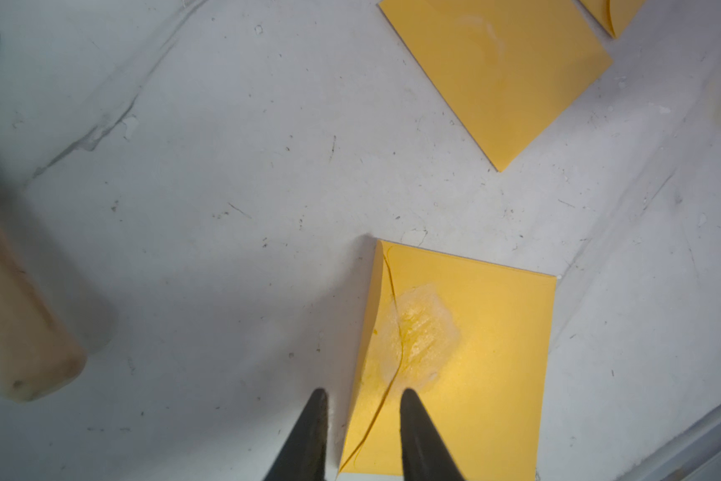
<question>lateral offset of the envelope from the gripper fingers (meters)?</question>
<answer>Right 0.053 metres</answer>
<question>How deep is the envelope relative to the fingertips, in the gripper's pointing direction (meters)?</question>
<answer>About 0.048 metres</answer>
